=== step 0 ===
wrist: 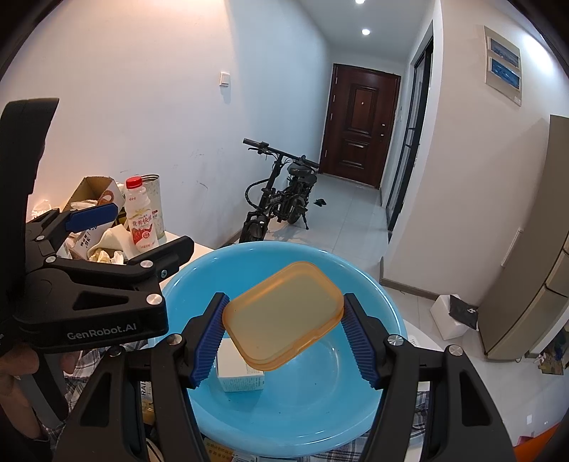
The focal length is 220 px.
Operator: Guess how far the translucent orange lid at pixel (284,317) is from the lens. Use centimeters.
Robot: 9.9
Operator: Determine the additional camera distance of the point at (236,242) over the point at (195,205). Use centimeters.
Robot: 54.6
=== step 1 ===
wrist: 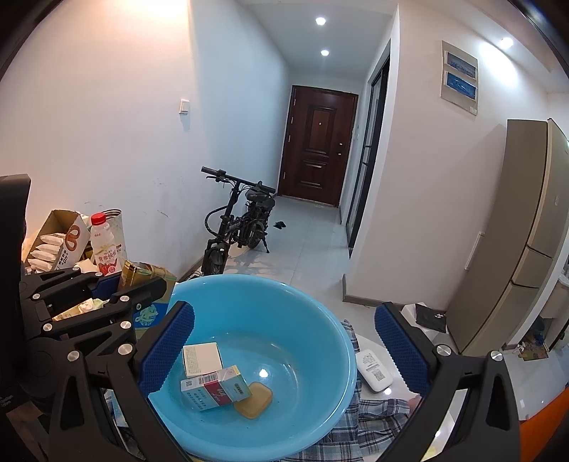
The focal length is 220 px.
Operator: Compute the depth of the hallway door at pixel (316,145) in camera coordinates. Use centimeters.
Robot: 355.2
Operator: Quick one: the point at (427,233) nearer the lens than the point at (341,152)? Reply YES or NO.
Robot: YES
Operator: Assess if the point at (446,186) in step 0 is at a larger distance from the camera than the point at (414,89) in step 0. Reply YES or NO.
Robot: NO
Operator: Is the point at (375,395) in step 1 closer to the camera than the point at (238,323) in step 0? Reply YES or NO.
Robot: NO
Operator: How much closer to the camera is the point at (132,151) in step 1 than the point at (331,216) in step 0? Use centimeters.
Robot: 165.0
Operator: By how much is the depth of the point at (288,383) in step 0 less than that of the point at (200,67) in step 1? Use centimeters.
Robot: 75.1
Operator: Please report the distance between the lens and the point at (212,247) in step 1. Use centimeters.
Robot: 135.0
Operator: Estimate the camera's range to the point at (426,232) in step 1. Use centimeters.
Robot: 126.9
